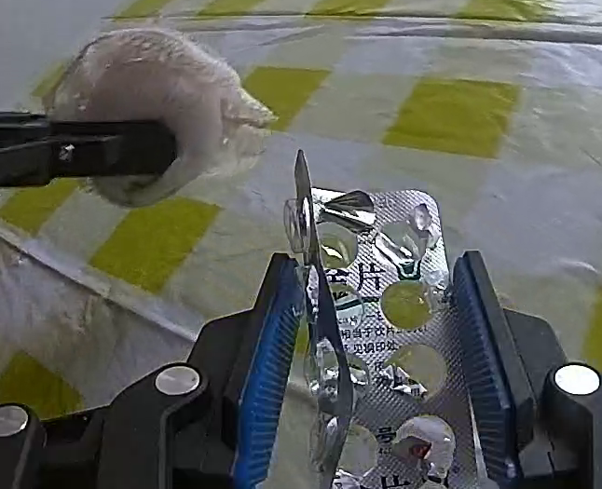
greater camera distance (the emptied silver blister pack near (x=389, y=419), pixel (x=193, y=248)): pixel (x=193, y=248)
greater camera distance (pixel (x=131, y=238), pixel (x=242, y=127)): pixel (x=131, y=238)
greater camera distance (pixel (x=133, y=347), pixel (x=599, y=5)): pixel (x=599, y=5)
